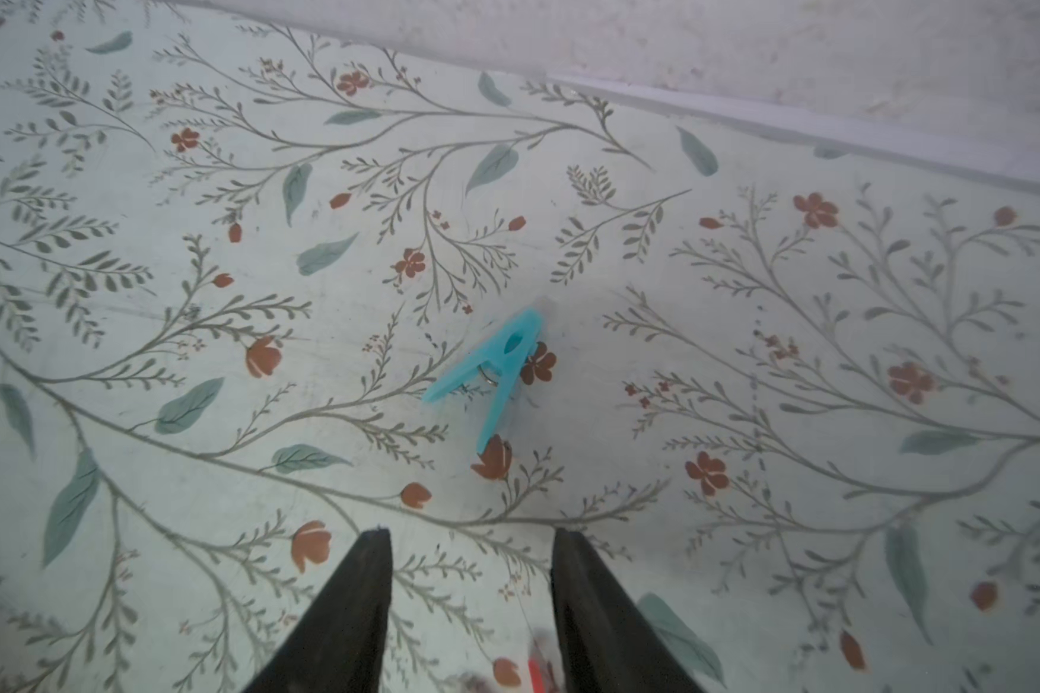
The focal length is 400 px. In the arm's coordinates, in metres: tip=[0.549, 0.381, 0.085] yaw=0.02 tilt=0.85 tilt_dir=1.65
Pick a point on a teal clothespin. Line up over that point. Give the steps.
Teal clothespin: pixel (501, 366)
Going straight down, the gripper lands at: (480, 540)
Gap right in the picture: about 0.009 m
Gap up in the picture: about 0.058 m
Picture right, in the arm's axes = (cos(yaw), sin(yaw)) = (cos(0.02), sin(0.02)) = (1.000, 0.020)
Picture up, in the arm's axes = (-sin(yaw), cos(yaw)) = (-0.020, 1.000)
Move = gap right * picture right + gap up * picture up = 0.009 * (1.000, 0.020) + 0.058 * (-0.020, 1.000) = (0.008, 0.058) m
Target = tip + move = (0.549, 0.381) + (0.008, 0.058) = (0.557, 0.439) m
Length of the move = sqrt(0.008^2 + 0.058^2) = 0.059 m
Already lined up (within 0.02 m)? 0.059 >= 0.02, so no
